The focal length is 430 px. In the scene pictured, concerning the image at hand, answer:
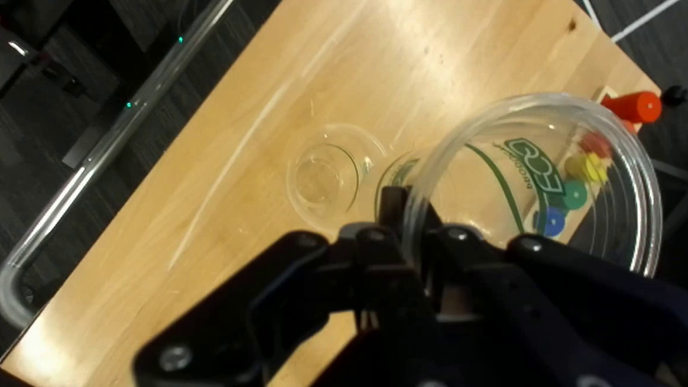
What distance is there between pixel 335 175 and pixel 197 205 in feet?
0.498

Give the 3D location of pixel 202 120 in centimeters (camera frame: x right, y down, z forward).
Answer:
(-15.0, -7.7, 45.6)

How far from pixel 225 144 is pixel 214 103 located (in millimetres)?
45

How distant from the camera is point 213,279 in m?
0.449

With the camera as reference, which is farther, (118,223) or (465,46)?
(465,46)

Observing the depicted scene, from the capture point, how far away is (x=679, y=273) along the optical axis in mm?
1650

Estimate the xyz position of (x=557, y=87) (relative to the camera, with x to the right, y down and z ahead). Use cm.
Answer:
(26.7, -13.3, 55.3)

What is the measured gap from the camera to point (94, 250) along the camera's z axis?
0.426 meters

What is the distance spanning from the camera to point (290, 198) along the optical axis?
471 millimetres

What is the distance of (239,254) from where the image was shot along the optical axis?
45.6 centimetres

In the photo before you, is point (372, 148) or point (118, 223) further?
point (372, 148)

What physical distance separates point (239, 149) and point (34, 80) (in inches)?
40.68

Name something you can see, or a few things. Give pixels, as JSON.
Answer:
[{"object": "held clear cups", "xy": [536, 163]}]

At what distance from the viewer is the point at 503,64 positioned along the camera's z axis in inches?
21.12

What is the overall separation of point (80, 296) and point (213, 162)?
0.185 metres

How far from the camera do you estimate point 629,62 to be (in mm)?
576

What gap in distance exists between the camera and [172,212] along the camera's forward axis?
0.443 metres

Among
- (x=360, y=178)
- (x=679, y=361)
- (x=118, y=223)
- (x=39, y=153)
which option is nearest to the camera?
(x=679, y=361)
